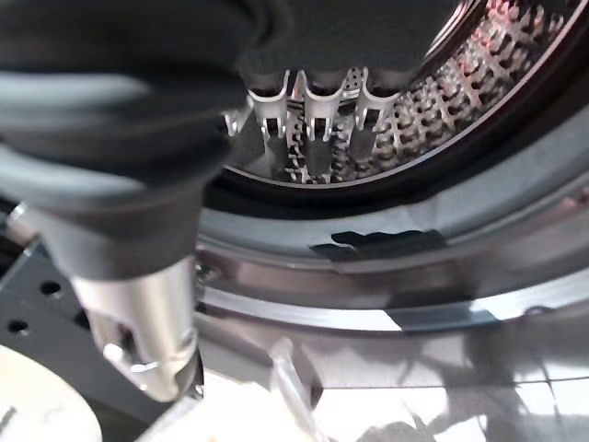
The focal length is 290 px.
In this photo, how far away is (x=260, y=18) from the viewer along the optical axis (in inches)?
2.14

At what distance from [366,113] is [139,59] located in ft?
0.373

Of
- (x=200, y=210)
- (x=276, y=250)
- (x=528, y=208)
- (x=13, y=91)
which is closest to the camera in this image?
(x=13, y=91)

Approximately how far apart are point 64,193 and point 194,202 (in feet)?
0.076

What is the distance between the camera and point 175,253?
0.068 metres

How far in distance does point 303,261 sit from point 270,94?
4.93 inches

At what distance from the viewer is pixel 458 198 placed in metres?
0.194

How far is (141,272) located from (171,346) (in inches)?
1.20

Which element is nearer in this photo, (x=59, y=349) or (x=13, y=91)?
(x=13, y=91)

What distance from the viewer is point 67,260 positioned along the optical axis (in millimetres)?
62

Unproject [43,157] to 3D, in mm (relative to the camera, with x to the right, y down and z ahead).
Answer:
(-40, -13, 50)

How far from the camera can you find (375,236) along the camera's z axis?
0.214m

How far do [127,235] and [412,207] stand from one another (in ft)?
0.661

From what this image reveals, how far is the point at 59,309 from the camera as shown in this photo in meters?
0.168

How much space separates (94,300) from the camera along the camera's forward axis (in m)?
0.070

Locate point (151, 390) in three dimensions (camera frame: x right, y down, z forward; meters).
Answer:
(-0.042, 0.051, 0.096)

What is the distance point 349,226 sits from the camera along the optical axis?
224 mm

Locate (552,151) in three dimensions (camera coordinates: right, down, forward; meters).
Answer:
(0.146, -0.045, 0.155)

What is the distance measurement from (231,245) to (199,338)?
107mm

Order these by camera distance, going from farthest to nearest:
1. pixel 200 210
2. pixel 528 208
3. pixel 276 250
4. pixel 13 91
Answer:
pixel 276 250, pixel 528 208, pixel 200 210, pixel 13 91

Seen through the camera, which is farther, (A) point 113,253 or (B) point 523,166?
(B) point 523,166

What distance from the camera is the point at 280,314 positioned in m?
0.243

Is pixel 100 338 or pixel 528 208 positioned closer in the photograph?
pixel 100 338
